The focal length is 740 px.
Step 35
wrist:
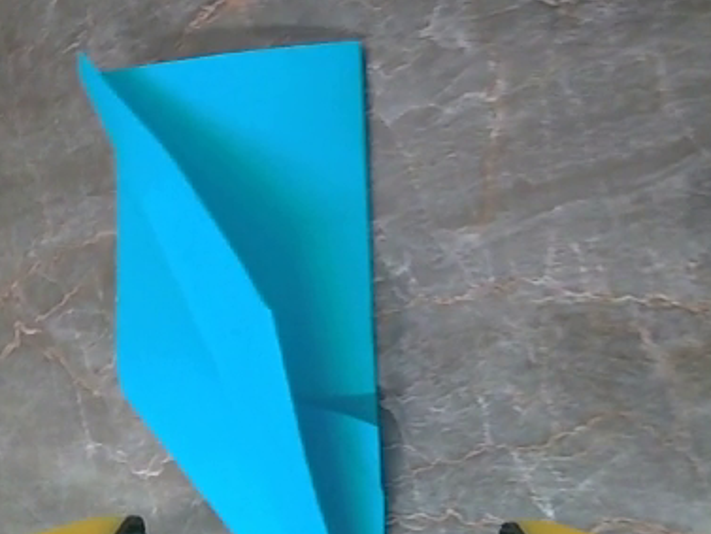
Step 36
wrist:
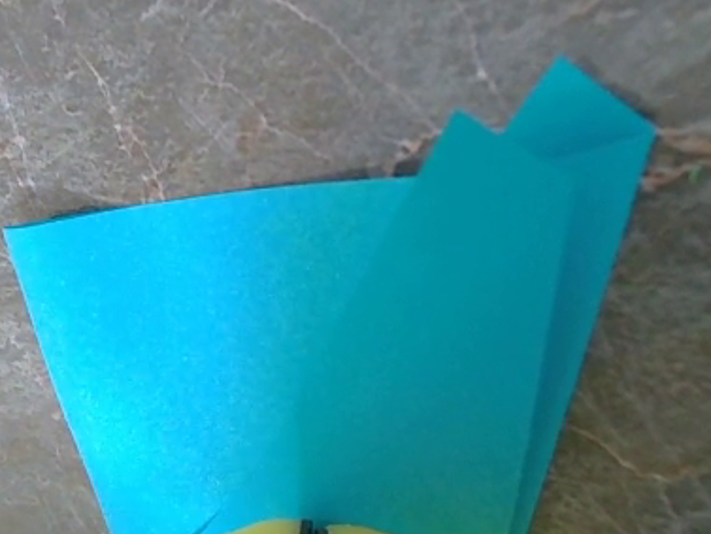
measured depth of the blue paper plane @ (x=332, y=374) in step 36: 3.1 inches
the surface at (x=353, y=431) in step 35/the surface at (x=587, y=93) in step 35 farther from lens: the surface at (x=353, y=431) in step 35
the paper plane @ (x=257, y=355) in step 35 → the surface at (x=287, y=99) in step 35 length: 2.8 inches
